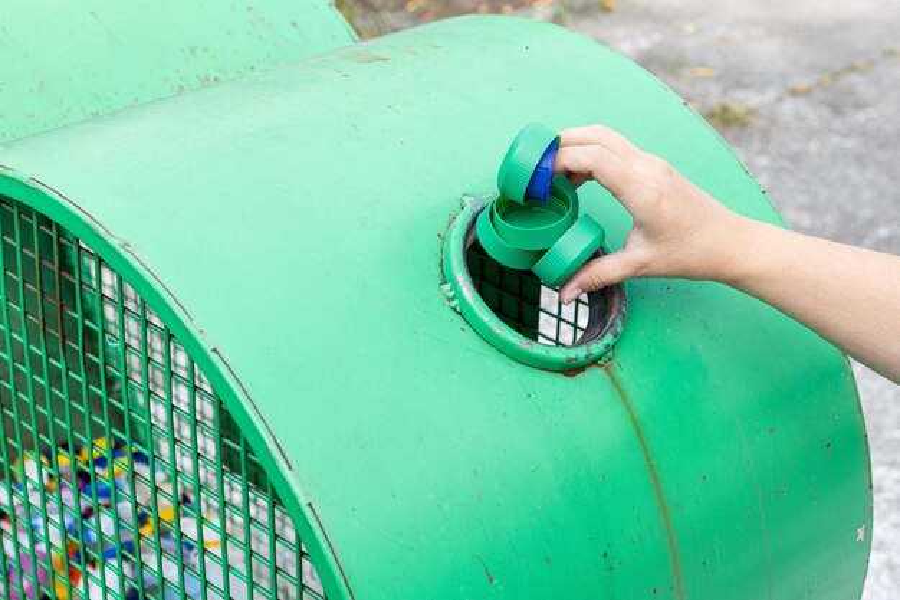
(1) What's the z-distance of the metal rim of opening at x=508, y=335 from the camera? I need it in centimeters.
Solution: 118.3cm from the camera.
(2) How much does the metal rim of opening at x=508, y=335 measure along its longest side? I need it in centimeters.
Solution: About 11.5cm, I think.
